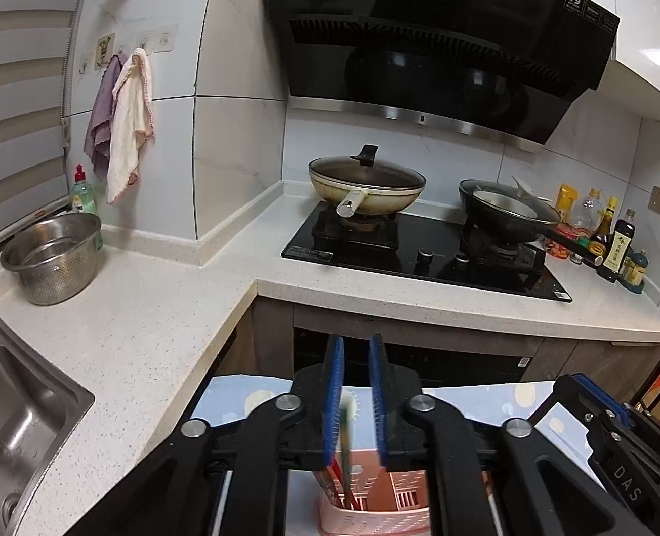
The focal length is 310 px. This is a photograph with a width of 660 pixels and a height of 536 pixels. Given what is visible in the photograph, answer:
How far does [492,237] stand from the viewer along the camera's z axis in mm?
793

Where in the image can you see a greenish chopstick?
(346, 444)

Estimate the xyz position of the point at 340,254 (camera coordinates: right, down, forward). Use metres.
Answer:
(0.025, -0.031, 0.740)

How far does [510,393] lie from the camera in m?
0.45

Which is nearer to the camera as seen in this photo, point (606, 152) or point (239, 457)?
point (239, 457)

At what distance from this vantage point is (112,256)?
63.1 centimetres

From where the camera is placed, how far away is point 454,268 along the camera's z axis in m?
0.72

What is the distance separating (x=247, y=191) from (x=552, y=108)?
967mm

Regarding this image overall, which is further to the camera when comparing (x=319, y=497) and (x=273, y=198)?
(x=273, y=198)

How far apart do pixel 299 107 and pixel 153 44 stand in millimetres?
586

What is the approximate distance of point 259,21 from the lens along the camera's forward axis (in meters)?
0.60

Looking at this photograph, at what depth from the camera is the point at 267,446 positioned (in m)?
0.06

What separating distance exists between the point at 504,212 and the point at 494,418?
19.49 inches

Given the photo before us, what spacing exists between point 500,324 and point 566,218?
0.72 metres

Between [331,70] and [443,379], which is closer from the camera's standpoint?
[443,379]

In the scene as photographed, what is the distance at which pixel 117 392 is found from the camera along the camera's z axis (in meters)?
0.33

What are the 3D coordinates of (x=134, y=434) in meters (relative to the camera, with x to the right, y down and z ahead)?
(-0.244, 0.202, 0.285)

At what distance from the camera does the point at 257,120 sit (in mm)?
789
